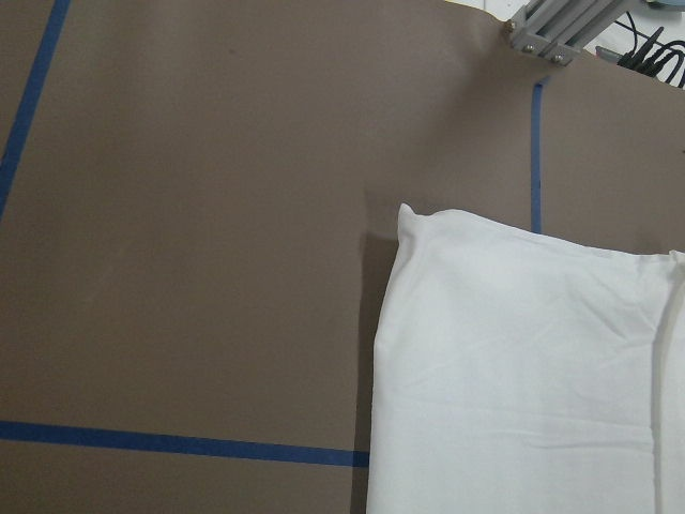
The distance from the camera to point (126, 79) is thirty-five centimetres.
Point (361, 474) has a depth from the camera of thirty-three centimetres.
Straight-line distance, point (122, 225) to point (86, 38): fourteen centimetres.
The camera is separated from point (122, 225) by thirty-two centimetres.
